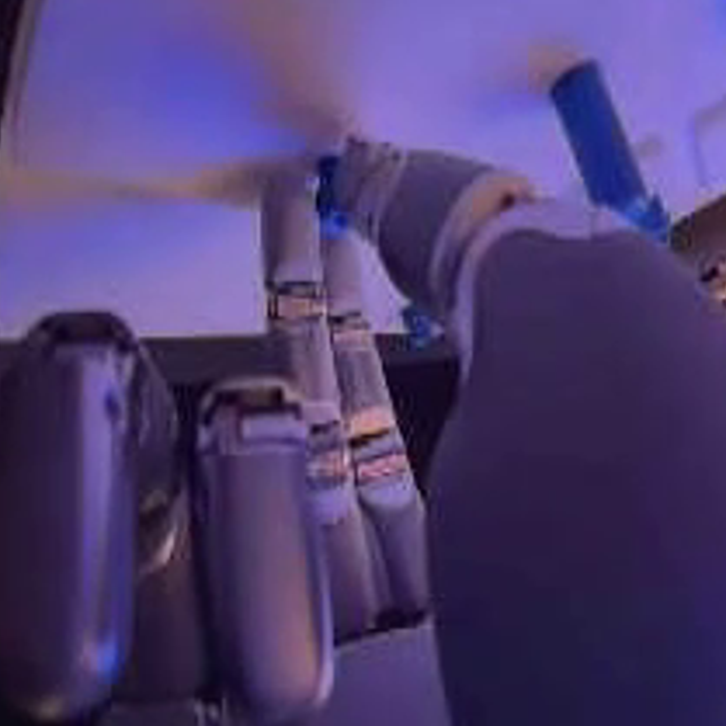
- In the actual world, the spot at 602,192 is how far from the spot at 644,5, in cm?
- Just about 5.6 centimeters.
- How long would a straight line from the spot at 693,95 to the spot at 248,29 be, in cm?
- I get 17.6 centimeters.
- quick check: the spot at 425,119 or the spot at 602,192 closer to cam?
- The spot at 602,192 is the nearer one.
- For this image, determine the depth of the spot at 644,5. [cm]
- It's roughly 10.7 centimeters from the lens.
